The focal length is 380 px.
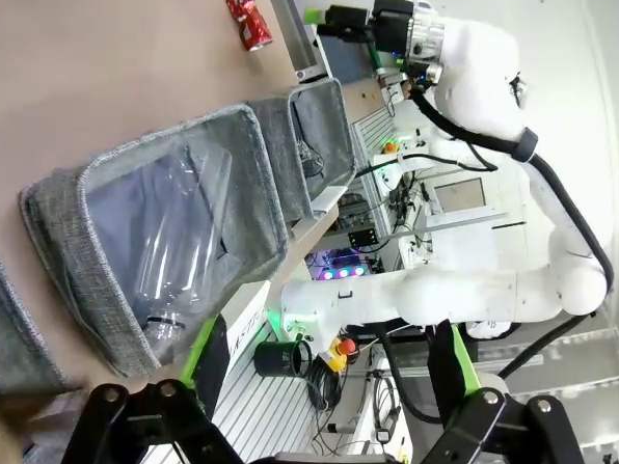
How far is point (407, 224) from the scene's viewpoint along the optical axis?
2.278 meters

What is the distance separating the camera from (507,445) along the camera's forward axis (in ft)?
0.304

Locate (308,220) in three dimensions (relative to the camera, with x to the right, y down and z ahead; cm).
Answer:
(-0.1, -2.1, 70.0)

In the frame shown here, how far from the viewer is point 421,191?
8.877 feet

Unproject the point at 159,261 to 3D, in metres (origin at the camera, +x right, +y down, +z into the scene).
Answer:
(-0.180, 0.035, 0.427)

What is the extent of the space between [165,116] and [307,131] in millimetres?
403

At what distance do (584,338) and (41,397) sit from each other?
4143mm

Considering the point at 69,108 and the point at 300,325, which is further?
the point at 300,325

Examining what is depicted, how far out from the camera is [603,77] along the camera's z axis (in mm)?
2394

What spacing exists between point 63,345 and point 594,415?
340.5 centimetres

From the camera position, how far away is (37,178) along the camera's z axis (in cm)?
30.0

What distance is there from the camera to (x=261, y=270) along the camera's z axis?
1.703ft

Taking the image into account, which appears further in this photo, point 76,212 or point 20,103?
point 20,103

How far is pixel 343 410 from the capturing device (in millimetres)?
1062

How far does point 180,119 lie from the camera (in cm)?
49.9

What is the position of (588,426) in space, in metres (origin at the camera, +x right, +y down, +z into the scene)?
(2.200, 1.511, 2.083)

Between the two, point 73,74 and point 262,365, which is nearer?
point 73,74

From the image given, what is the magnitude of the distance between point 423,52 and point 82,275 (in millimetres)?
546

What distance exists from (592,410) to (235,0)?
347.0cm

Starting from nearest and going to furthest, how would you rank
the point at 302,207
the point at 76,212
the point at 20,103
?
1. the point at 76,212
2. the point at 20,103
3. the point at 302,207

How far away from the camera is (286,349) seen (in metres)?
0.788

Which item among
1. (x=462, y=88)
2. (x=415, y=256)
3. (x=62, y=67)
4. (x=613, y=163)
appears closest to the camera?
(x=62, y=67)

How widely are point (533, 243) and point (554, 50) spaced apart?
6.190 ft
